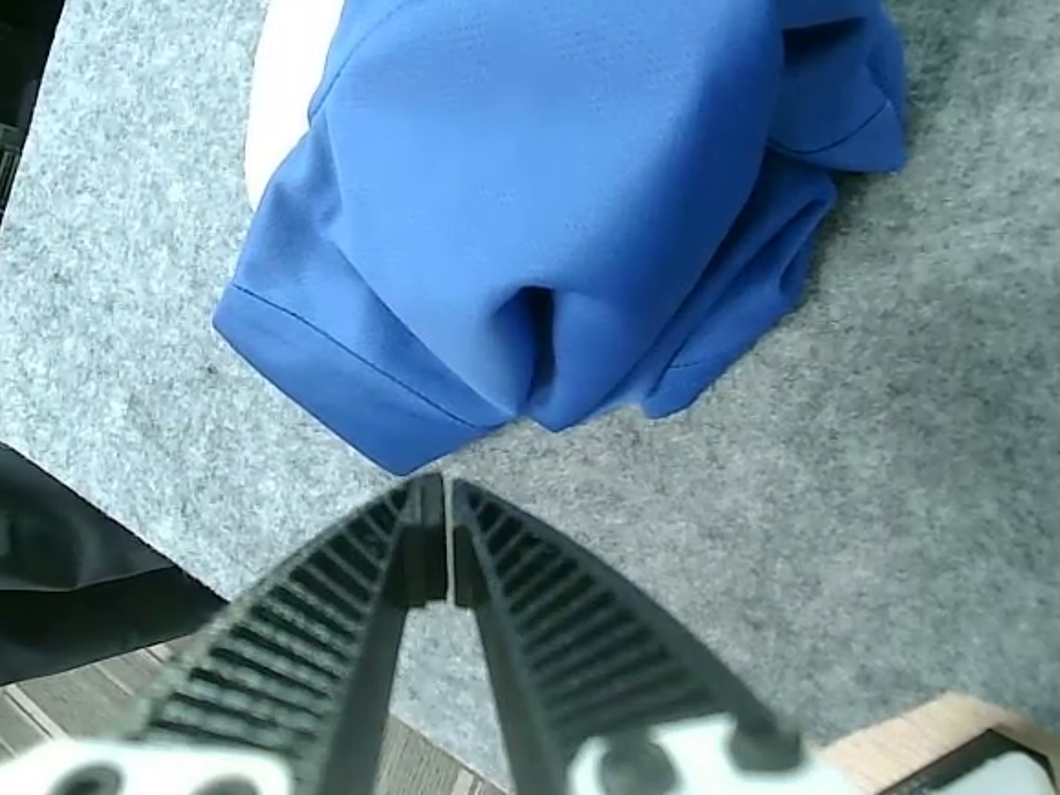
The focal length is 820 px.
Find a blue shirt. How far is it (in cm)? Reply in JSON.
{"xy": [586, 152], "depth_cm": 14.7}
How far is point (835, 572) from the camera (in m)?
0.218
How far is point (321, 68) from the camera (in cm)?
20.9
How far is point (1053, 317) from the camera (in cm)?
20.1
